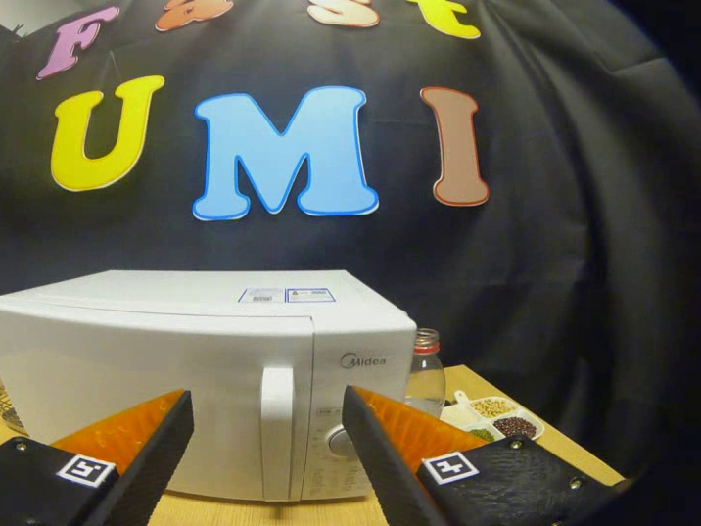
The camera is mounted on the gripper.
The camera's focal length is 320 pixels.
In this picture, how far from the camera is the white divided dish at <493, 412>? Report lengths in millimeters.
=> Approx. 394 mm.
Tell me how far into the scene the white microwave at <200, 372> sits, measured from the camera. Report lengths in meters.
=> Approx. 0.169 m.
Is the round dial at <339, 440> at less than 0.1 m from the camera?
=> No.
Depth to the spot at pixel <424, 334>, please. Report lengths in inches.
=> Approx. 9.3 in.
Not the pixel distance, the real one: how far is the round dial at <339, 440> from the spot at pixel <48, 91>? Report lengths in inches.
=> Approx. 41.8 in.
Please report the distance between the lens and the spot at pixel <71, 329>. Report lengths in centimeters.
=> Approx. 14.7 cm.
